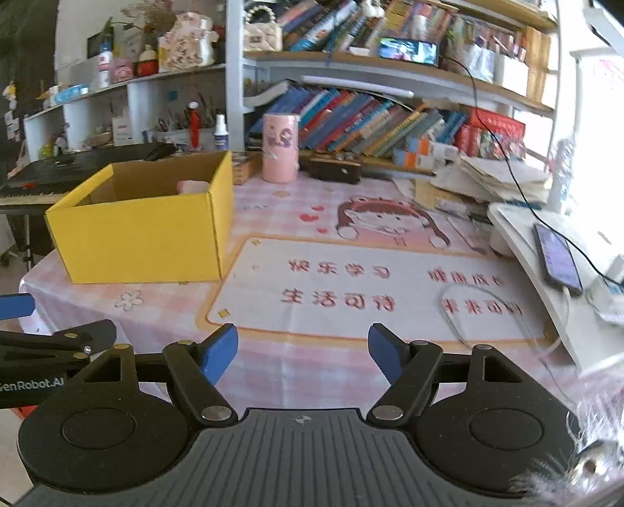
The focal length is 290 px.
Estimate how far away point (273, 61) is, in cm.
70.9
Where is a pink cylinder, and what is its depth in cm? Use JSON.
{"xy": [280, 147], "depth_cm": 61.9}
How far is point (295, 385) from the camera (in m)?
0.282
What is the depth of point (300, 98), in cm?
73.4
